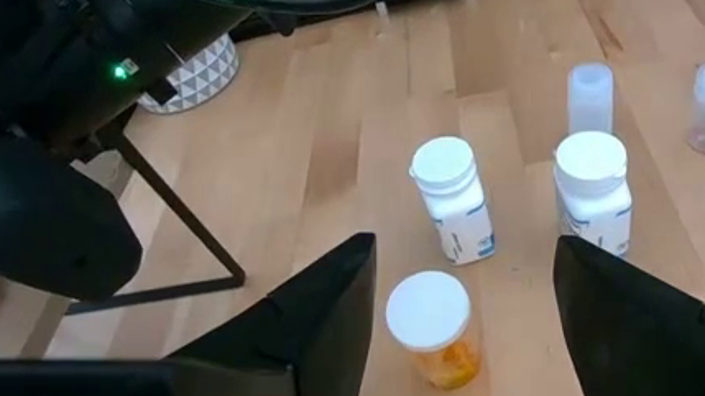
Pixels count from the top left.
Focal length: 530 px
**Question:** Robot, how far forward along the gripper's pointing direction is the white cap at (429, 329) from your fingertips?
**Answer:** 137 millimetres

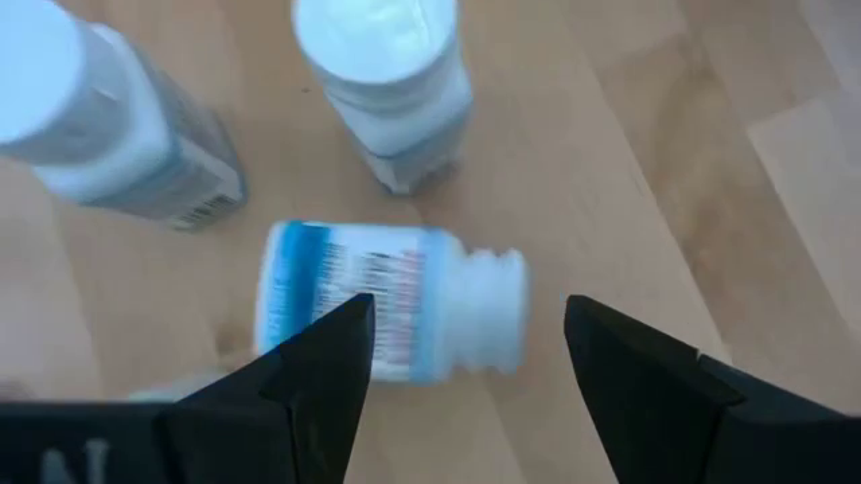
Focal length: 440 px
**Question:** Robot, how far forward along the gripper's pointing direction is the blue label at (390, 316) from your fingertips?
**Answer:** 14 millimetres

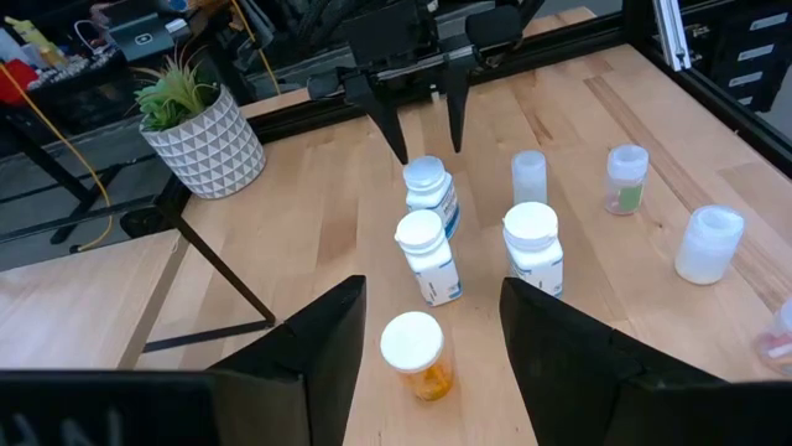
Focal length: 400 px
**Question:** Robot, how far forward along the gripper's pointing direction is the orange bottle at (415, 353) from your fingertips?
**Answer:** 136 millimetres

